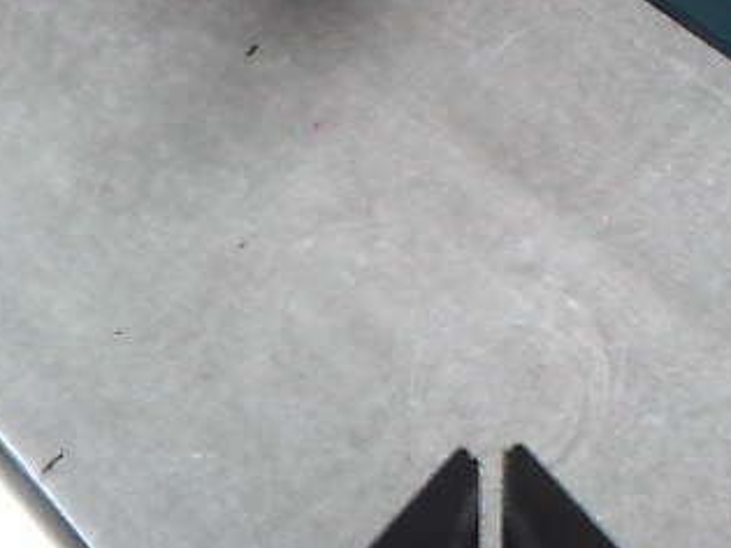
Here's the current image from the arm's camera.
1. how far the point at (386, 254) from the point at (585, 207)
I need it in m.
Approximately 0.067 metres.
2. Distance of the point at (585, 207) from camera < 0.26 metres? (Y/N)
N
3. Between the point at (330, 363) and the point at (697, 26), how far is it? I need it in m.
Roughly 0.165 metres in a straight line.
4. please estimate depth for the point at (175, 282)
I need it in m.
Approximately 0.368 metres.
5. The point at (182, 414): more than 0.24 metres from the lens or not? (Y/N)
Y
